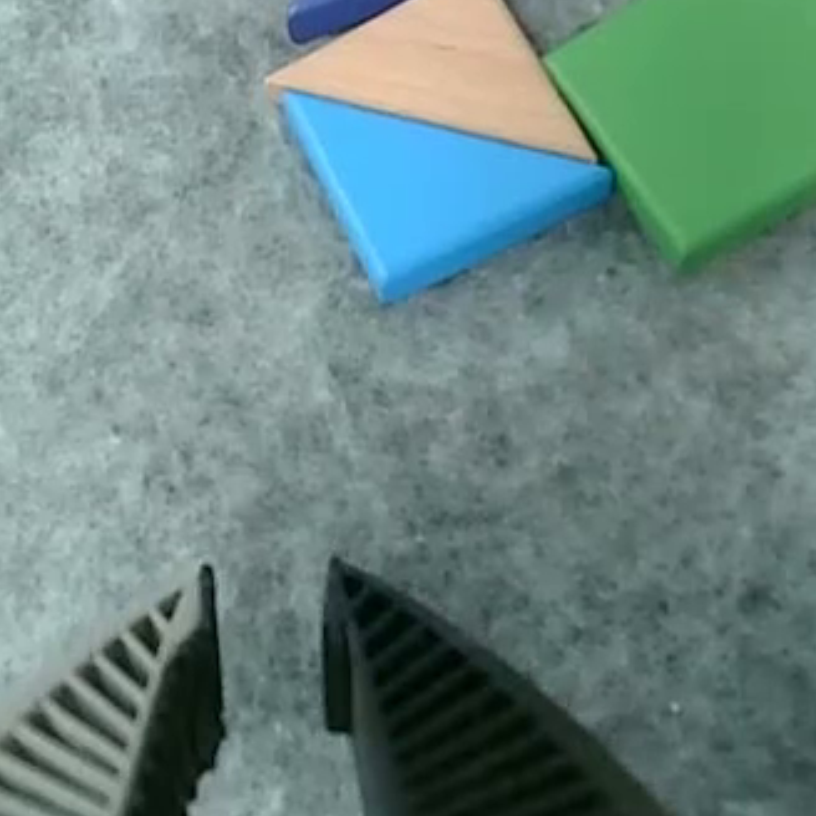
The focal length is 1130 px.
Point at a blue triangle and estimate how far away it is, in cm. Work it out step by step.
Location: (431, 197)
Opposite edges: (410, 293), (449, 131)
Apparent size = √((449 - 410)² + (293 - 131)²) = 167 px
Physical size ≈ 2.2 cm
Distance = focal length · physical size / apparent size = 1130 · 2.2 / 167 = 14.9 cm
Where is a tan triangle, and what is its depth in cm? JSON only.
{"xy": [446, 60], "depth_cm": 15.5}
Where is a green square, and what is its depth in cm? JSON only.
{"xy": [735, 93], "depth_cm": 14.7}
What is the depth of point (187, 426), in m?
0.159
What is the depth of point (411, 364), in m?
0.156
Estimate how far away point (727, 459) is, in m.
0.147
